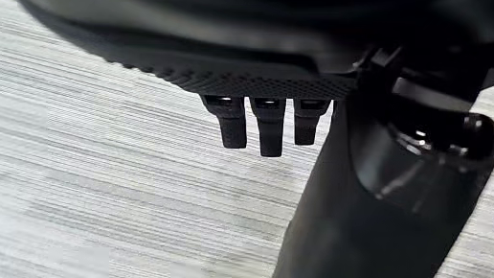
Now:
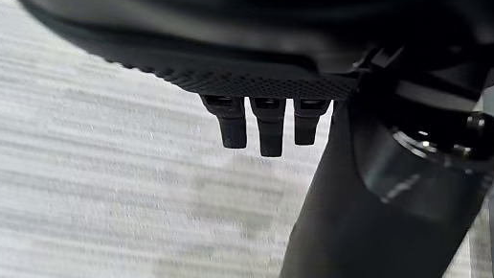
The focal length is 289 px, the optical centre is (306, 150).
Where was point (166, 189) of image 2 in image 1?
[204, 198]
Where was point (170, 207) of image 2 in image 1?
[207, 215]
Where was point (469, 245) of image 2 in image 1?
out of view
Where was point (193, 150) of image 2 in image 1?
[231, 162]
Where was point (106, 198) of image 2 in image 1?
[151, 203]
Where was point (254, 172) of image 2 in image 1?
[286, 187]
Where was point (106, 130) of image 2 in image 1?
[155, 140]
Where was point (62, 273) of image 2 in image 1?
[108, 270]
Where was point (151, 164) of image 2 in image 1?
[193, 174]
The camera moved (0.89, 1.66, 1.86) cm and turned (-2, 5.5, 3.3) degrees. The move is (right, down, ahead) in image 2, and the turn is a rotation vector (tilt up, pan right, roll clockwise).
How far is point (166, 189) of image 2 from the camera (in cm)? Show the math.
Same point in image 1: (204, 198)
Lens distortion: small
Corrected for the turn = (204, 198) rotated by (2, -5.5, -3.3) degrees = (175, 196)
Shift in x = 175 - 166 = 9 px, too small to triangulate
Depth by eye ≈ 54.7 cm
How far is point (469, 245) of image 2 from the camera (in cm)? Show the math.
Same point in image 1: out of view, so can't triangulate
Depth by eye ≈ 58.6 cm
